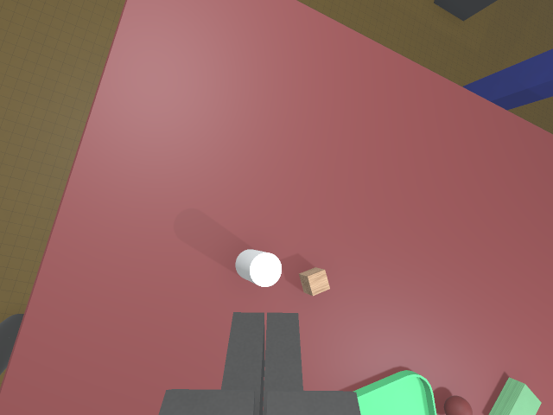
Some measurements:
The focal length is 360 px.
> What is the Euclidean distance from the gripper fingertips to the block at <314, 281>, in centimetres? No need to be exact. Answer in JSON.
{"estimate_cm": 37}
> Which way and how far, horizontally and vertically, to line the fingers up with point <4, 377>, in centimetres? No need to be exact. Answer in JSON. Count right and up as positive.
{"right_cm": -27, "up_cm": -24}
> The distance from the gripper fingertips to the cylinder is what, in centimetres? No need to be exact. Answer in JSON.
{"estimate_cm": 30}
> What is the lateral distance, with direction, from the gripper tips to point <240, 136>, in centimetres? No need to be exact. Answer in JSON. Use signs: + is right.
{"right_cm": -5}
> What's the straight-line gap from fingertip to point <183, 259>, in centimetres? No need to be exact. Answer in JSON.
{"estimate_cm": 34}
